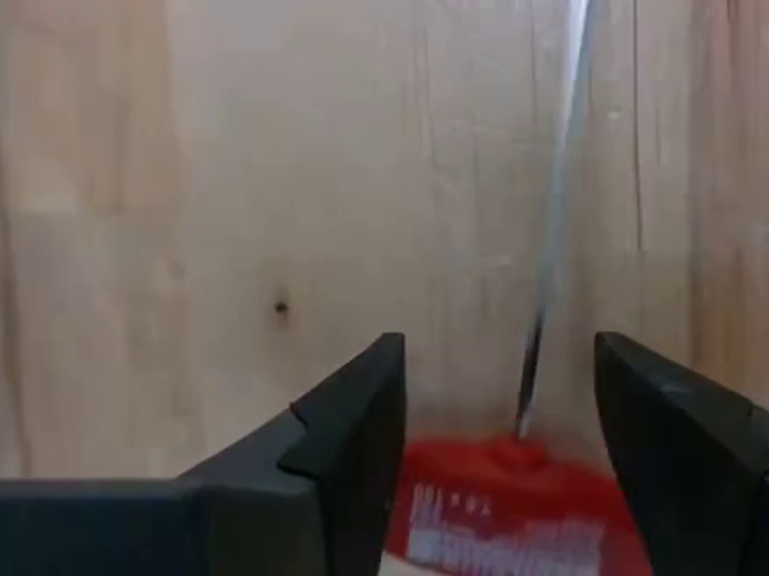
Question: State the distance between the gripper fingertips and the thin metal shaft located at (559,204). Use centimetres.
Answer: 3.1

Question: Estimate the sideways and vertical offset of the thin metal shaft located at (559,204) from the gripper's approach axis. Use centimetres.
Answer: right: 0.9 / up: 2.9

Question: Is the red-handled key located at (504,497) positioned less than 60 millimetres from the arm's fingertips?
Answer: Yes

